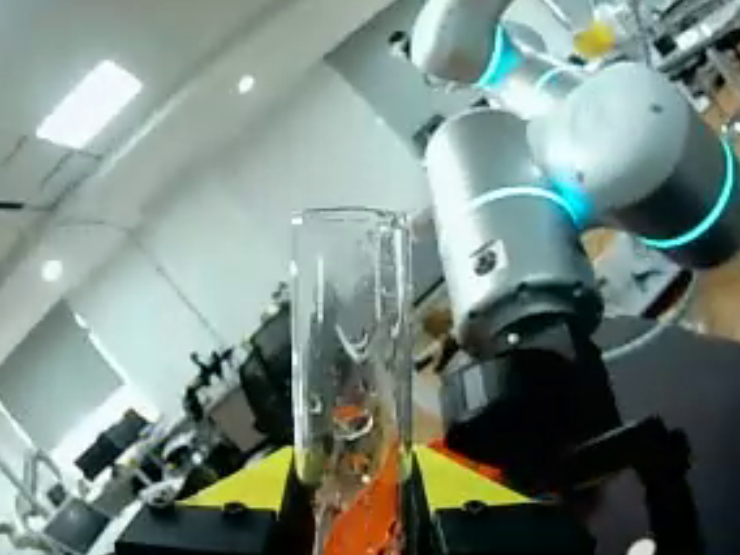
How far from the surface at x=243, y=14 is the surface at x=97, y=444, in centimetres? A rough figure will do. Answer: roughly 441 cm
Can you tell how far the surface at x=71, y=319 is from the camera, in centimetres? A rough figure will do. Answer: Around 516 cm.
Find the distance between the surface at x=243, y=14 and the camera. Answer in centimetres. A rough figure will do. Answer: About 338 cm.
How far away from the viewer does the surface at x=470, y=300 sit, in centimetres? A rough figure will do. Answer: 33 cm.
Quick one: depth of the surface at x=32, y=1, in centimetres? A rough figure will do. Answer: Approximately 174 cm.
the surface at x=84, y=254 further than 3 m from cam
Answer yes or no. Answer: yes
